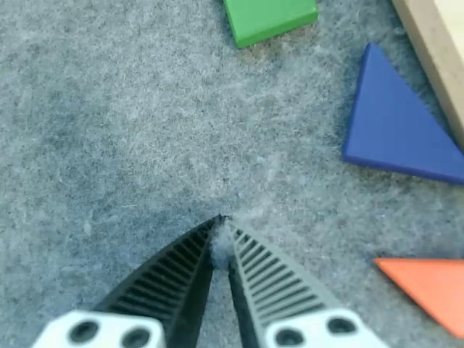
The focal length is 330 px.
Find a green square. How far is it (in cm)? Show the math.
Pixel: (268, 19)
Endpoints: (229, 24), (307, 24)
Size in pixels = 307 - 229 = 78 px
Real size ≈ 3.2 cm
Depth = focal length × real size / size in pixels = 330 × 3.2 / 78 = 13.5 cm
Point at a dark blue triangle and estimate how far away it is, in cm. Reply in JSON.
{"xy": [394, 130], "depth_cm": 11.8}
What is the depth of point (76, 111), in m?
0.152
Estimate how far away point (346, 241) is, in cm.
12.6
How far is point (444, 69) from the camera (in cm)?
11.7
